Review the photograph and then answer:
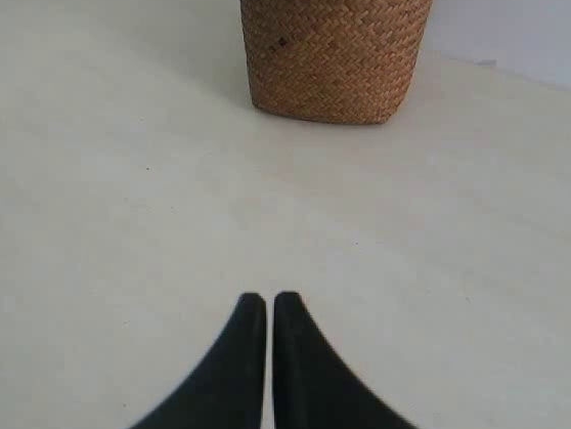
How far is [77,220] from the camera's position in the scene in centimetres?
48.8

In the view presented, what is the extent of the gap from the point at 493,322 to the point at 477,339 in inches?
0.87

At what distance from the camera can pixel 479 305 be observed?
41.0 centimetres

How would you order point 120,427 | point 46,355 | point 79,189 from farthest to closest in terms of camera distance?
point 79,189 > point 46,355 > point 120,427

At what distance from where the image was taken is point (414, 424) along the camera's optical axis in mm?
348

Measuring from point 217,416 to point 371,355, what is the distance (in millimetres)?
330

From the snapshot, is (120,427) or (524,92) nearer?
(120,427)

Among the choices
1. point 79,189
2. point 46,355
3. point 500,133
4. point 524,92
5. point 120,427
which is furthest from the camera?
point 524,92

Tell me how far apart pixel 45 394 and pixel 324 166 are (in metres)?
0.33

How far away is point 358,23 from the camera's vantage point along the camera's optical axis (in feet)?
1.56

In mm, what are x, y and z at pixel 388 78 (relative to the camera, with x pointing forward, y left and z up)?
(535, -109, 145)

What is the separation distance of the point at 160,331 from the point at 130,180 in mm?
189

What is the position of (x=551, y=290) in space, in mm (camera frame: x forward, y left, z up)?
(418, -214, -61)

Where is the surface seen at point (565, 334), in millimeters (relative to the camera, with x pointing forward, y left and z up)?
(390, -209, -89)

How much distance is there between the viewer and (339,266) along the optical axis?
0.44m

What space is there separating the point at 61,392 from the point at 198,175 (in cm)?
24.2

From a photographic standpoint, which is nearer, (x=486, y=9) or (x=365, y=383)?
(x=365, y=383)

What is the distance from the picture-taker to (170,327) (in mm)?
405

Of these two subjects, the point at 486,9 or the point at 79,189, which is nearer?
the point at 79,189

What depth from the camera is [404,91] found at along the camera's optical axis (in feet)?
1.89

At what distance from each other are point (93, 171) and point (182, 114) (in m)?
0.13

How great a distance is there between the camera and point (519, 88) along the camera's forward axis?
62.1cm

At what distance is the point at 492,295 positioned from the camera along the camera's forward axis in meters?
0.42
